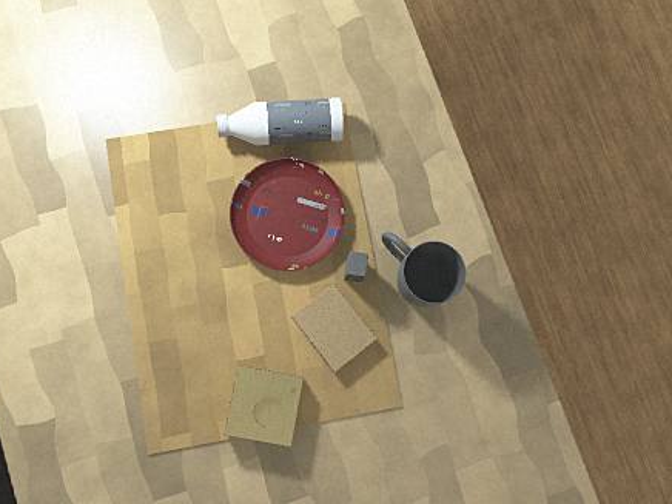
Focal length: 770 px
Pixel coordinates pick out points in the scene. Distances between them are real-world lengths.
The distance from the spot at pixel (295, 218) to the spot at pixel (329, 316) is 140 millimeters.
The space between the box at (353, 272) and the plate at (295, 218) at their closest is 20 millimeters.
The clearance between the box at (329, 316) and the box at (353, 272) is 15 millimeters.
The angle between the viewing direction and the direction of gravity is 10°.
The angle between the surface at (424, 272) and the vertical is 90°.
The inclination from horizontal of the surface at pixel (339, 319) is 0°.
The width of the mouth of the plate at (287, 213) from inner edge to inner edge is 149 millimeters.
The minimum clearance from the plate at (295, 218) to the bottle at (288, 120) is 18 millimeters.
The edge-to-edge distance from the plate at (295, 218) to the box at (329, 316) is 34 millimeters.
